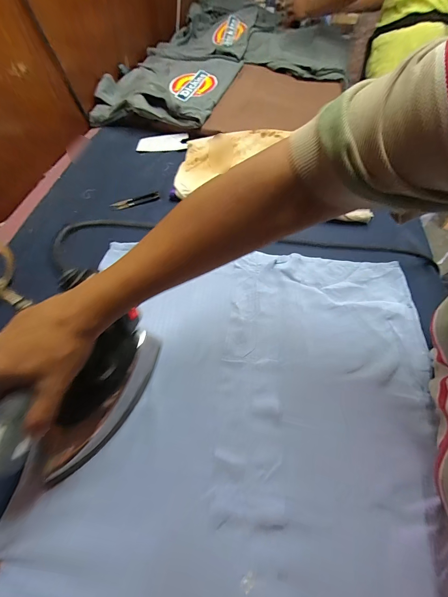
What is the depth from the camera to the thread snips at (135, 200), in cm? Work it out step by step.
Edge pixels: (111, 208), (159, 195)
Physical span parallel to the image plane ≈ 10.4 cm
Apparent span = sqrt((159 - 111)^2 + (208 - 195)^2) = 50 px
Focal length ≈ 270 px
Depth = focal length * physical span / apparent span = 270 * 10.4 / 50 = 56.2 cm
